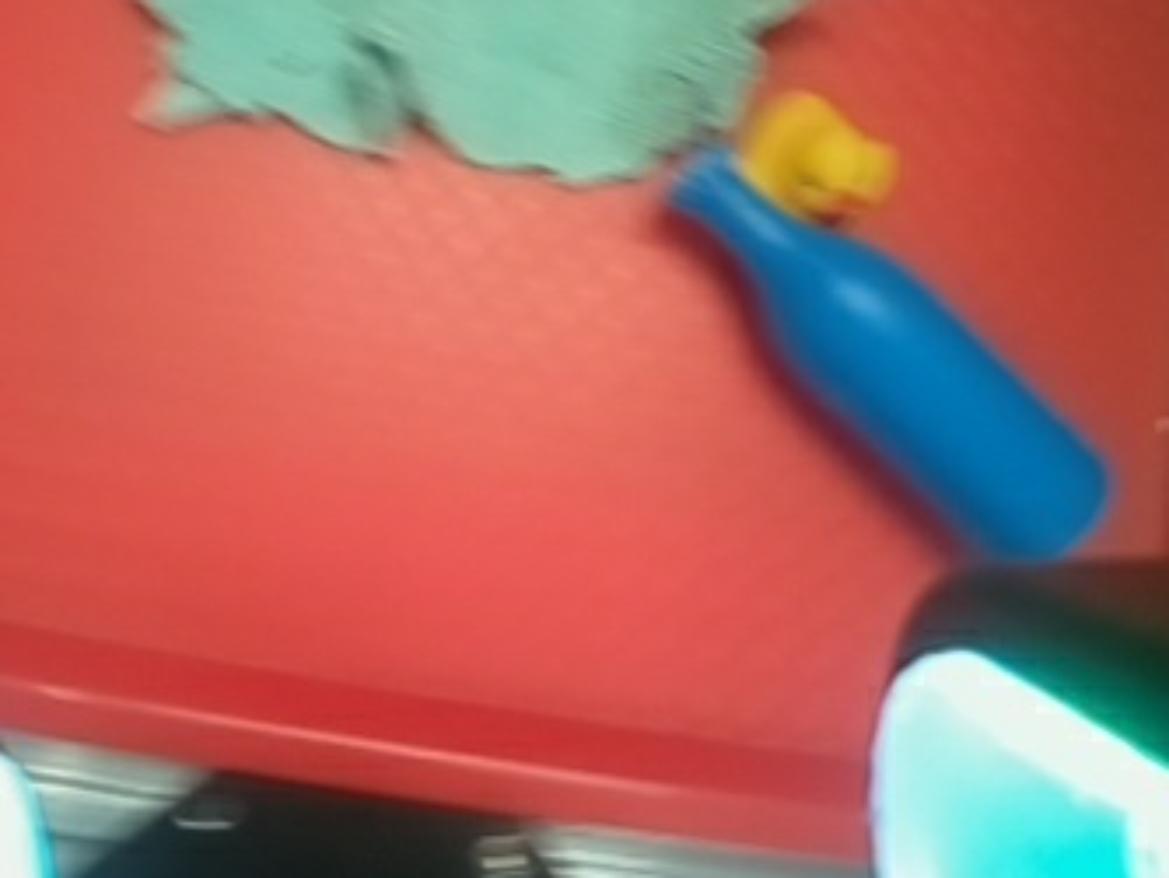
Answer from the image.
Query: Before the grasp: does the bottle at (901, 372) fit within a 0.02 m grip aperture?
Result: no
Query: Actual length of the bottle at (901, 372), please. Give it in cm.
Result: approx. 12 cm
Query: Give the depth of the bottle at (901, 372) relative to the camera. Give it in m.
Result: approx. 0.24 m
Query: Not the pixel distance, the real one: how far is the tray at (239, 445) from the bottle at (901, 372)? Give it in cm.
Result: approx. 14 cm
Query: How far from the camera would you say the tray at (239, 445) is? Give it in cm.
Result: approx. 26 cm
